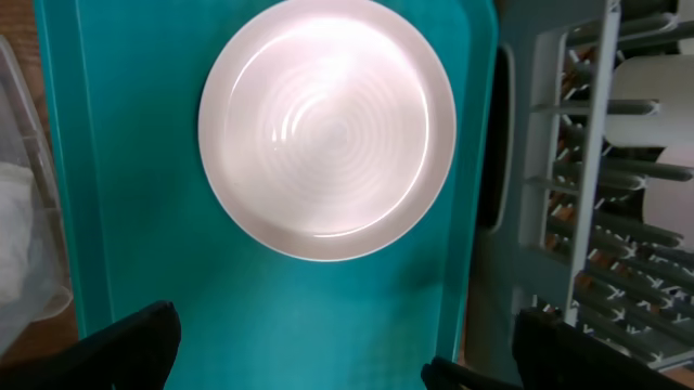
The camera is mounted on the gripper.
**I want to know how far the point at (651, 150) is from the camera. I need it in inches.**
around 11.7 in

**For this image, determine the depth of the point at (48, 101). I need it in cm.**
around 20.5 cm

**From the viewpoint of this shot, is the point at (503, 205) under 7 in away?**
no

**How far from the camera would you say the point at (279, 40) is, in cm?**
around 24.0 cm

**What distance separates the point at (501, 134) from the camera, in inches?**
around 11.3 in

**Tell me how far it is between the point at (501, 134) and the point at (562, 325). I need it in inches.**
around 9.3 in

